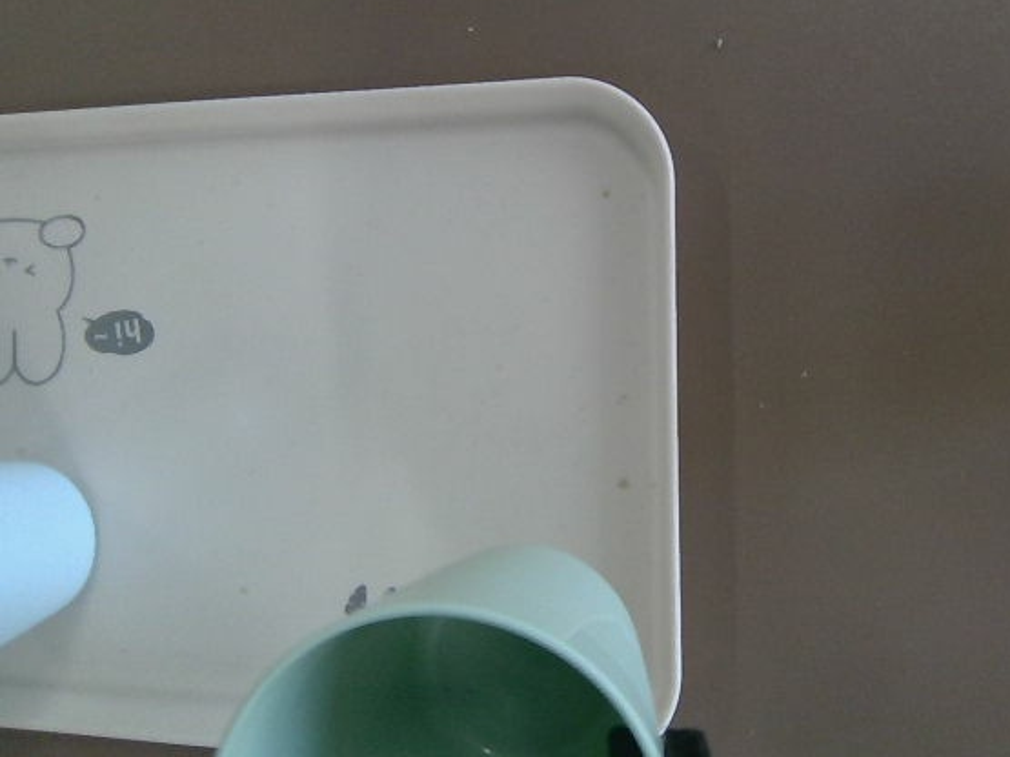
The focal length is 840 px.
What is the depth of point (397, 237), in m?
0.288
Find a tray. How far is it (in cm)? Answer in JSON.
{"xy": [357, 346], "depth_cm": 29.1}
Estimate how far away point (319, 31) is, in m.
0.295
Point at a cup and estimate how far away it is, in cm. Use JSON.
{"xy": [46, 519], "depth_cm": 28.6}
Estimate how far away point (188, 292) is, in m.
0.302
